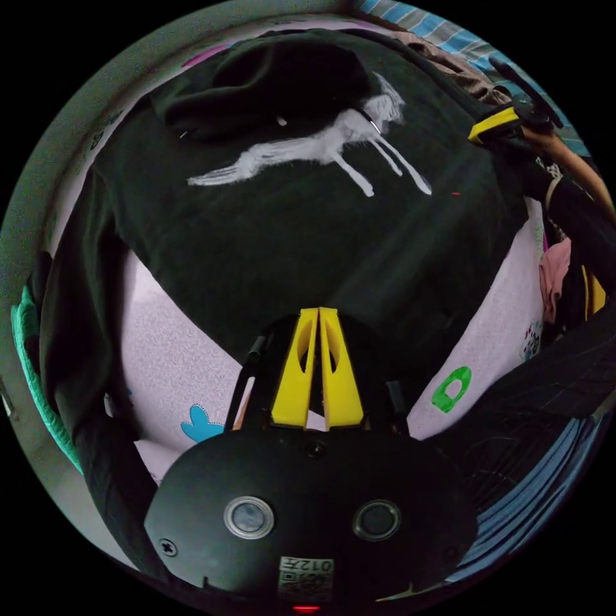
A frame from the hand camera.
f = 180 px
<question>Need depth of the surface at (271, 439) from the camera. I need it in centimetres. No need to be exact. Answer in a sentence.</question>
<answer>Measured from the camera, the surface at (271, 439) is 5 cm away.</answer>
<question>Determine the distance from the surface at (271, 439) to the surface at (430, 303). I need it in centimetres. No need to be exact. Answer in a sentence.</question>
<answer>In the real scene, the surface at (271, 439) and the surface at (430, 303) are separated by 22 cm, point to point.</answer>
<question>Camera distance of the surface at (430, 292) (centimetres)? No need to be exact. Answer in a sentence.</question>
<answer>The distance between the lens and the surface at (430, 292) is 19 cm.</answer>
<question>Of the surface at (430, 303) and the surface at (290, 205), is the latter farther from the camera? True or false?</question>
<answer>False.</answer>
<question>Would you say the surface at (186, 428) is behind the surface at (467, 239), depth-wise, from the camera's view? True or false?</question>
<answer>True.</answer>
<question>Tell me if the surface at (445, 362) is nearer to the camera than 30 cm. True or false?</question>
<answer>True.</answer>
